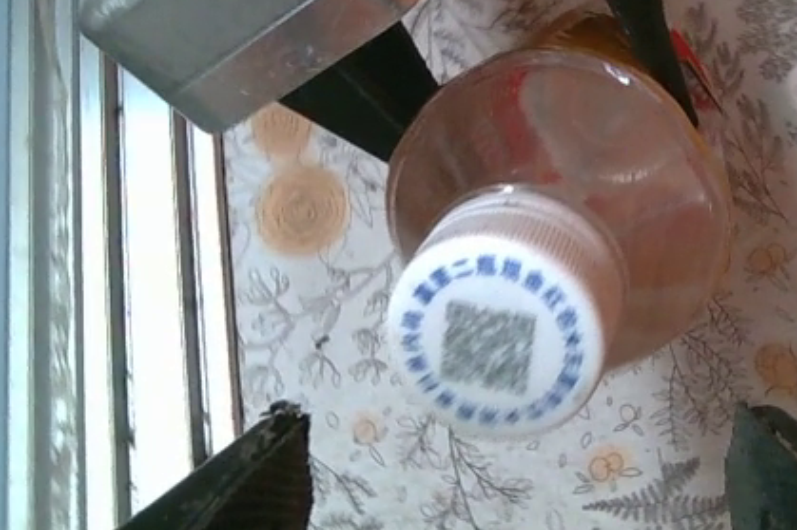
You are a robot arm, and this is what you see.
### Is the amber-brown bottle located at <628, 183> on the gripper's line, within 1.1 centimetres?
nope

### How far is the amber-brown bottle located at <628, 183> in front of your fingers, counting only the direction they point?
4.4 centimetres

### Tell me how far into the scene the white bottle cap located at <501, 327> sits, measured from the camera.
9.4 centimetres

